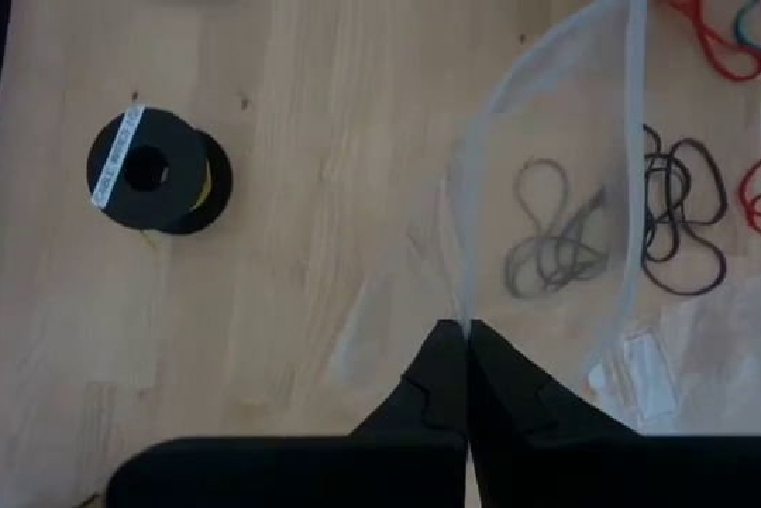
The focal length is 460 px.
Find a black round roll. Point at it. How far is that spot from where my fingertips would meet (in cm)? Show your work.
Where the fingertips would meet: pixel (466, 337), depth ≈ 11.0 cm
Black round roll: pixel (162, 182), depth ≈ 24.9 cm
Ahead = object depth − fingertip depth = 24.9 − 11.0 = 13.9 cm
Right of the fingertips ≈ -15.3 cm
Down from the fingertips ≈ -6.0 cm
Straight-line distance = √(ahead² + right² + down²) = √(13.9² + (-15.3)² + (-6.0)²) = 21.5 cm
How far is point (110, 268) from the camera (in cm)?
28.1
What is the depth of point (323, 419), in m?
0.272
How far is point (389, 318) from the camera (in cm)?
27.3
